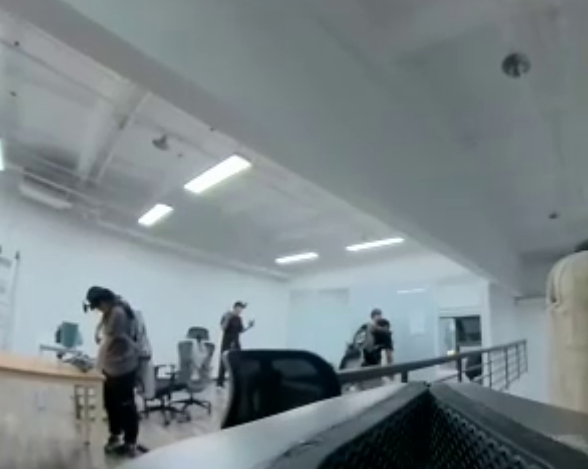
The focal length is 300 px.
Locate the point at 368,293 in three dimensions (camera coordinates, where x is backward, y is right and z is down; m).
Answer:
(-6.281, 1.516, 1.271)

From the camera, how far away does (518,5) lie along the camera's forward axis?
5.473ft

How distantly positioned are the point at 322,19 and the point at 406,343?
217.06 inches

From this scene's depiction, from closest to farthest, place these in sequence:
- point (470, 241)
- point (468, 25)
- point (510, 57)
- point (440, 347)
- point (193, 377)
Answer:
point (510, 57) < point (468, 25) < point (470, 241) < point (193, 377) < point (440, 347)

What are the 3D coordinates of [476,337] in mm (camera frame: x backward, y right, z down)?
(-4834, 3320, 2044)

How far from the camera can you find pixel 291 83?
181.3cm

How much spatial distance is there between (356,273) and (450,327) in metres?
2.364

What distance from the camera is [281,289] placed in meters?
7.531

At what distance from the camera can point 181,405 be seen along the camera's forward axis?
14.281 ft

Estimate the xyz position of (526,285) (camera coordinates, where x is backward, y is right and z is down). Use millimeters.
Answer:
(-5933, 5648, 1345)

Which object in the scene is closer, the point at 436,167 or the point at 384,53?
the point at 384,53

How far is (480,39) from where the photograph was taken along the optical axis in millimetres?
2184

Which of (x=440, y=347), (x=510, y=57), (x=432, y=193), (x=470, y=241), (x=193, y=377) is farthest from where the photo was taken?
(x=440, y=347)

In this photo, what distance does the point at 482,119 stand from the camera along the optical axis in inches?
123.21

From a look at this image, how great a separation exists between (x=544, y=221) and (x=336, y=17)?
19.294 feet

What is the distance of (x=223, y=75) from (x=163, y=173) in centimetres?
438.5

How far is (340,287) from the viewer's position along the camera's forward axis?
6.754 m

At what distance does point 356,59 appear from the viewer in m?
2.279

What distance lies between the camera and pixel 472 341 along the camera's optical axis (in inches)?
191.26

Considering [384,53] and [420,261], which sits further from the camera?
[420,261]

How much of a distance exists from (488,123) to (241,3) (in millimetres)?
3167

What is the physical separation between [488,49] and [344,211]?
3.848m

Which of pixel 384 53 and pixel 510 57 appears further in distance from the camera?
pixel 384 53
